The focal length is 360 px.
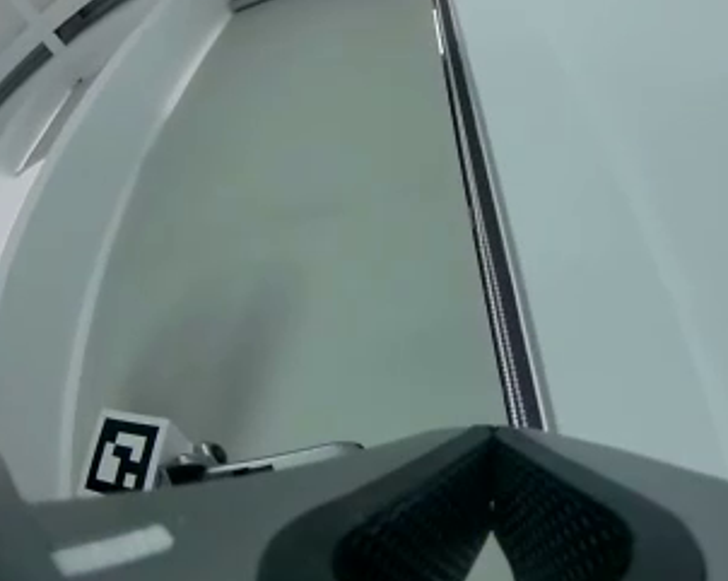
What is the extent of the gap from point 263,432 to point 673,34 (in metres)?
0.72

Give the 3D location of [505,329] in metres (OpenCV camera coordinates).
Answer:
(0.171, 0.051, 0.427)

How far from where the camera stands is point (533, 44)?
11.96 inches

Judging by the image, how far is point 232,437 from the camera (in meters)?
0.53

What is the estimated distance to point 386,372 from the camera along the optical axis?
47.5 cm

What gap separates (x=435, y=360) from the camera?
45.5 cm

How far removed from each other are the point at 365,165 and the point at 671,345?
548 millimetres

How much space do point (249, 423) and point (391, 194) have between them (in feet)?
1.30

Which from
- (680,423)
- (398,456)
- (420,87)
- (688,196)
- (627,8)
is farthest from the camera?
(420,87)

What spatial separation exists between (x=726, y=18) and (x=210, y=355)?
2.895 feet

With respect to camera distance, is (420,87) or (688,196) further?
(420,87)

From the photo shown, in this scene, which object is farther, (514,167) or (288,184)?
(288,184)

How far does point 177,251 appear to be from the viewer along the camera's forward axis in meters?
0.71

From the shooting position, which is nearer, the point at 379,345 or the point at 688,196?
the point at 688,196

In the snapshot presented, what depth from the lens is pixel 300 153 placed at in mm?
688

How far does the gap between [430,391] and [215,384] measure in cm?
33.1

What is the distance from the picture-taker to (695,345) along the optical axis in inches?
6.28

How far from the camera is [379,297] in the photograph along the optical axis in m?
0.52

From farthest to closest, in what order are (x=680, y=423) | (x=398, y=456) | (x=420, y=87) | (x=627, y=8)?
(x=420, y=87) > (x=627, y=8) > (x=680, y=423) > (x=398, y=456)

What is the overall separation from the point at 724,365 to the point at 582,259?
118 millimetres

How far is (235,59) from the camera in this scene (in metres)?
0.95

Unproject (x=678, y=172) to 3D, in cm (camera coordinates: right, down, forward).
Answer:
(23.5, -9.1, 19.8)

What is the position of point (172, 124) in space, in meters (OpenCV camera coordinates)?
(-0.519, -0.406, 0.914)
